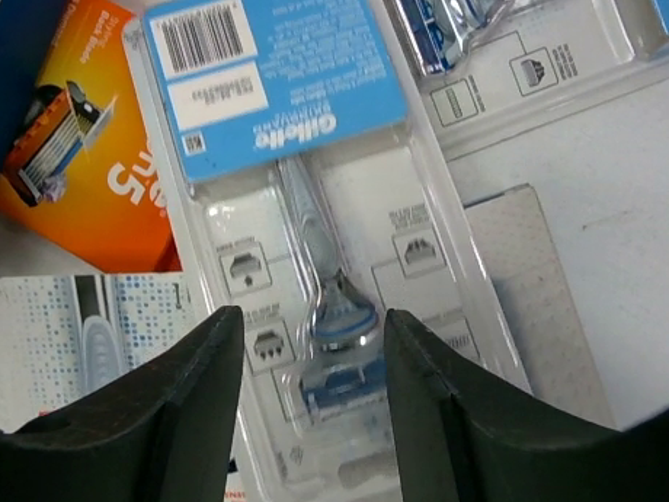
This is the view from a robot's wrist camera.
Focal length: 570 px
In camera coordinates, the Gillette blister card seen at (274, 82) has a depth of 19.4cm.
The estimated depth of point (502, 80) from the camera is 23.9cm.
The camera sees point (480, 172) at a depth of 24.3cm.
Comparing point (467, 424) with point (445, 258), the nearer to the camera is point (467, 424).
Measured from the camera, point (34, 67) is 22.3cm away.
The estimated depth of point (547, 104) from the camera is 23.9cm.
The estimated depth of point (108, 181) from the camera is 23.0cm.
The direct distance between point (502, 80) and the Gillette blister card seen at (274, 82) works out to 10.2cm.
